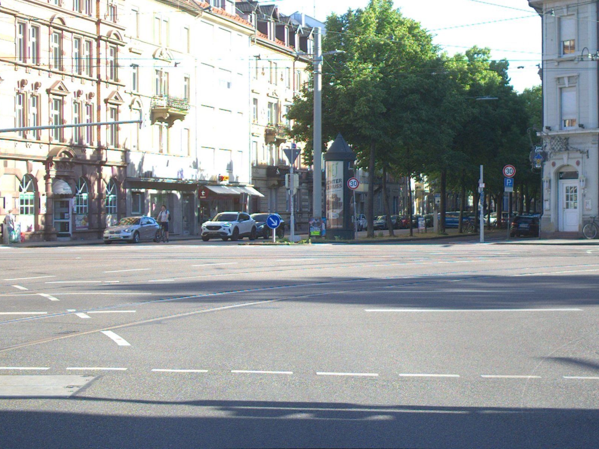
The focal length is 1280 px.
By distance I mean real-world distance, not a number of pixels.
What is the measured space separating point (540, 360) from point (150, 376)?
377cm

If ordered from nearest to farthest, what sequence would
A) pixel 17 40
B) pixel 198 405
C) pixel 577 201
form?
pixel 198 405
pixel 577 201
pixel 17 40

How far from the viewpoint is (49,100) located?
67340 mm

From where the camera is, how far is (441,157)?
7946 centimetres

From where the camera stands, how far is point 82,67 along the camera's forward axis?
7039cm

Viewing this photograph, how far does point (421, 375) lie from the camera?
1104cm

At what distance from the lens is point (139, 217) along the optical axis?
6781 cm

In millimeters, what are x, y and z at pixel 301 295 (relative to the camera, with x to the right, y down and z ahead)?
(33, 1063, 19392)

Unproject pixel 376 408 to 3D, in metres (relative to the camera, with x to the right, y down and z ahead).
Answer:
(0.55, 1.32, 9.24)

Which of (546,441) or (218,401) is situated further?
(218,401)

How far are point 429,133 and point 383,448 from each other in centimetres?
6157

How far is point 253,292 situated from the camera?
19.8 m

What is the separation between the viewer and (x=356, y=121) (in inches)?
2695

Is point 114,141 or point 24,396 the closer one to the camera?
point 24,396

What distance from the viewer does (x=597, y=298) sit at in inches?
749

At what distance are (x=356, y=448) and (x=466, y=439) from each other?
2.56ft

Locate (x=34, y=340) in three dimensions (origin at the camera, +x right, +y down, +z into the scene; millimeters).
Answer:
(-2702, 1180, 13129)

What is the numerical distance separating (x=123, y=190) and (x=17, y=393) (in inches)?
2619

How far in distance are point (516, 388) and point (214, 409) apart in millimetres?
2660

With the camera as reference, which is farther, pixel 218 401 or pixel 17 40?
pixel 17 40

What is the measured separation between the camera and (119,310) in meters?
16.8

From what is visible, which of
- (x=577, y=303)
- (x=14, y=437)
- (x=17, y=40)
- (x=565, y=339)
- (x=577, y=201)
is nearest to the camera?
(x=14, y=437)

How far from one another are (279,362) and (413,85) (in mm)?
57214
